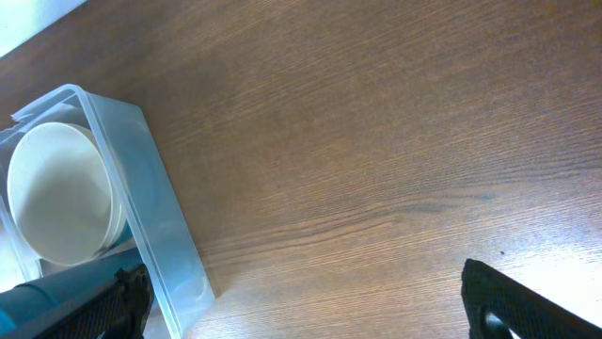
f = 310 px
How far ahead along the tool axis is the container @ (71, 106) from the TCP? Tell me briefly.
The approach depth from the fingertips to the container @ (71, 106) is about 271 mm.
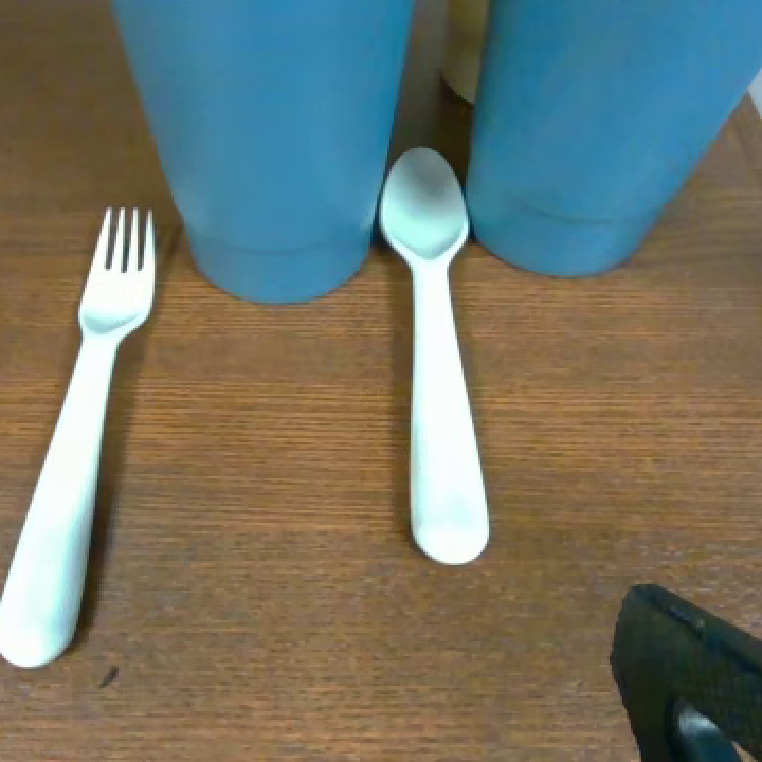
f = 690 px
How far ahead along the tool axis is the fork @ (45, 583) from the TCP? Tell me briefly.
The approach depth from the fingertips to the fork @ (45, 583) is about 75 mm.
